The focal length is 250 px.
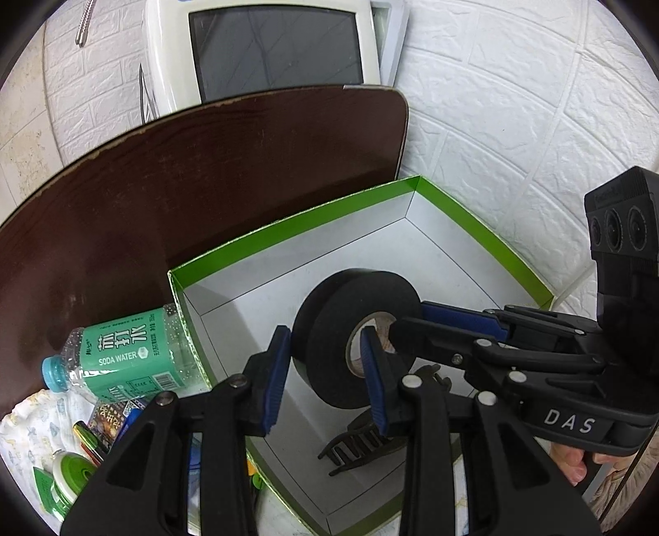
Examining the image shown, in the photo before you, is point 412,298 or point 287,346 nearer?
point 287,346

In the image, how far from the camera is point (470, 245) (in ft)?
0.801

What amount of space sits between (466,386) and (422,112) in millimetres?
274

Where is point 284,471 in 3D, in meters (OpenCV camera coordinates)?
(-0.033, 0.141, 0.134)

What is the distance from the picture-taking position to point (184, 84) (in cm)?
11.3

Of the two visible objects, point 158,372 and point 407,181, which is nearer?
point 158,372

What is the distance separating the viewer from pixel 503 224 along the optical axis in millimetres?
208

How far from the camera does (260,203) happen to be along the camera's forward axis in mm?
178

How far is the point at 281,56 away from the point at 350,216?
0.529ft

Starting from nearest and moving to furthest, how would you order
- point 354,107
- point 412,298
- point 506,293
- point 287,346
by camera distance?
point 287,346 < point 412,298 < point 354,107 < point 506,293

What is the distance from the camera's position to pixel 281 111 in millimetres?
137

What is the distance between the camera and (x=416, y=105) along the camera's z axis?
219 mm

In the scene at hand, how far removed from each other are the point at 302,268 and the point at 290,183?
8.9 cm

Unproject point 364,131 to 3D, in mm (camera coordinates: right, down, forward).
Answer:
(28, -119, 192)

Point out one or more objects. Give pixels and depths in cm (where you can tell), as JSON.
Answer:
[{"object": "black tape roll", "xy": [354, 330], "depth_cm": 11.3}, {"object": "soda water bottle", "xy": [123, 355]}, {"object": "green round case", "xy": [70, 474]}, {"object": "cream monitor", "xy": [276, 50]}, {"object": "cloth", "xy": [24, 437]}, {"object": "white brick wall", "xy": [514, 124], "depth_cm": 15.0}]

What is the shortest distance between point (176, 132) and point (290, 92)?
7.5cm

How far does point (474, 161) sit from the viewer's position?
204 millimetres

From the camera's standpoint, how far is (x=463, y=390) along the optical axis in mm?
182
